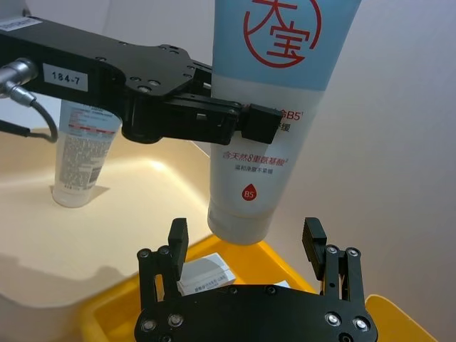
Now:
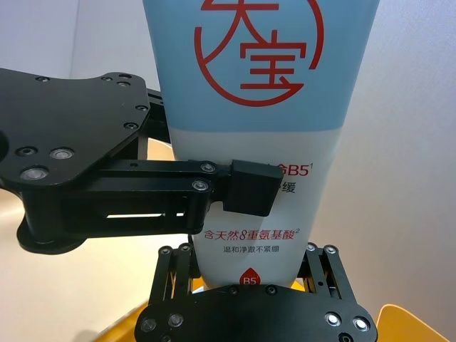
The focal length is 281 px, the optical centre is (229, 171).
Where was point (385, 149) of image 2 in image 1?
[386, 152]
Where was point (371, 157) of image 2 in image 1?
[373, 159]
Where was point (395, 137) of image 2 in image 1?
[397, 142]
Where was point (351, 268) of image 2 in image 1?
hidden
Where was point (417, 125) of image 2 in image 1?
[419, 132]
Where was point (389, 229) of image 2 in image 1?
[384, 227]
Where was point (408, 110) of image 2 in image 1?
[411, 117]
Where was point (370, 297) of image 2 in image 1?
hidden
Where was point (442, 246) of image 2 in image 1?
[432, 248]
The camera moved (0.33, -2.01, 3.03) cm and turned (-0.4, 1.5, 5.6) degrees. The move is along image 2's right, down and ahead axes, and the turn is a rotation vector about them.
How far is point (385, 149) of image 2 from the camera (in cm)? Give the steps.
In image 1: (386, 152)
Lens distortion: small
Corrected for the turn = (386, 152) rotated by (0.4, -1.5, -5.6) degrees = (374, 136)
Parallax in y = 136 − 149 = -13 px
Pixels from centre = 136 − 171 = -35 px
Depth = (focal length × move down − pixels from centre × move ahead) / parallax = (281 × (-2.01) − (-35) × 3.03) / (-13) = (-564.81 − (-106.05)) / (-13) = -458.76 / (-13) = 35.3 cm
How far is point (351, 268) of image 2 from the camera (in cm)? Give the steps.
In image 1: hidden, so can't triangulate
Estimated depth ≈ 40.2 cm
